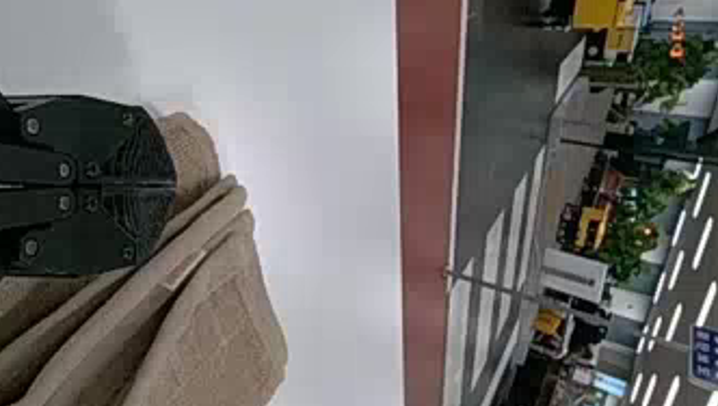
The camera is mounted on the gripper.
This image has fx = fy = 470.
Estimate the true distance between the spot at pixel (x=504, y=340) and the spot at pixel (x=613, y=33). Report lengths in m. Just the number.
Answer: 5.25
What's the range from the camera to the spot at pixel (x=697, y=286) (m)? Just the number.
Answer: 9.47
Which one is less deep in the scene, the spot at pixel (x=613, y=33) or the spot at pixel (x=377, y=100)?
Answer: spot at pixel (x=377, y=100)
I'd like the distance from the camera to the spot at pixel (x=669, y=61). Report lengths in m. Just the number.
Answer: 7.81
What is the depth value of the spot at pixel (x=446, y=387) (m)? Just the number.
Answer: 4.66
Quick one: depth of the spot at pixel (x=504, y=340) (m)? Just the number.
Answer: 6.98
